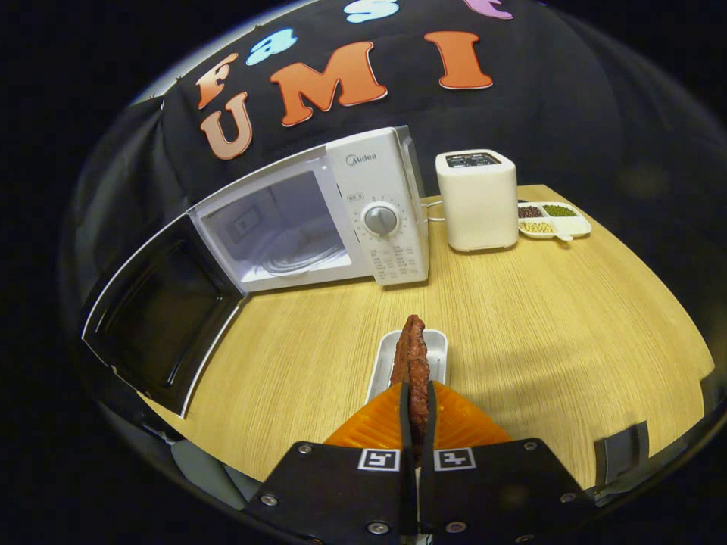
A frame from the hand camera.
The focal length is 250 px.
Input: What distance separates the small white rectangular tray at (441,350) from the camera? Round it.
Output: 23 centimeters
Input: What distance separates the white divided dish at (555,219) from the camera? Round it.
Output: 36 centimeters
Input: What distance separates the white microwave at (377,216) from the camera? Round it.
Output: 29 centimeters
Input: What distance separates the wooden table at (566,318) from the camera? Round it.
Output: 22 centimeters
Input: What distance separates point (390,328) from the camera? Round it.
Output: 31 centimeters
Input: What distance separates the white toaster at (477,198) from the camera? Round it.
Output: 32 centimeters
